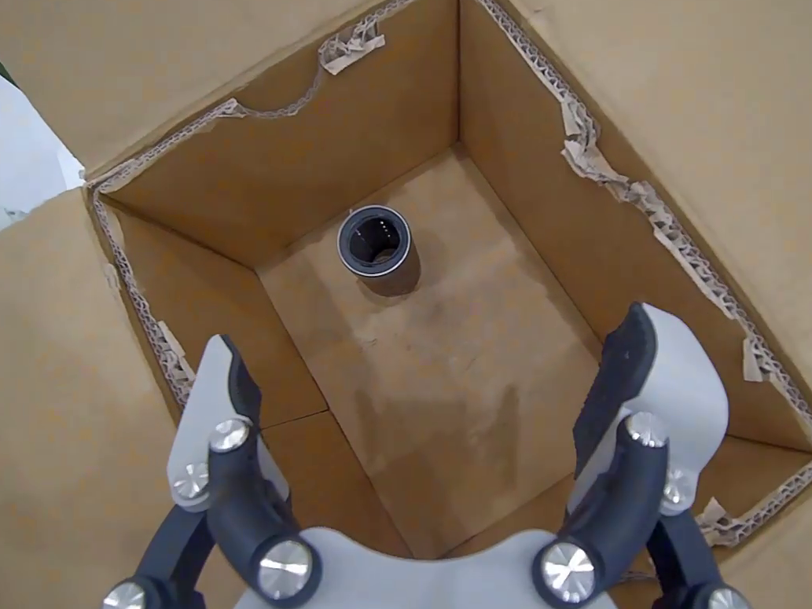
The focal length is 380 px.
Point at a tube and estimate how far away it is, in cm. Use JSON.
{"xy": [374, 242], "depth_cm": 28.6}
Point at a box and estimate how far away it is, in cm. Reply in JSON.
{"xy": [661, 109], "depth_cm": 15.7}
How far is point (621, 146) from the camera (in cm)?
16.6
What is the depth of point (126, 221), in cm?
19.3
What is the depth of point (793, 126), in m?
0.142
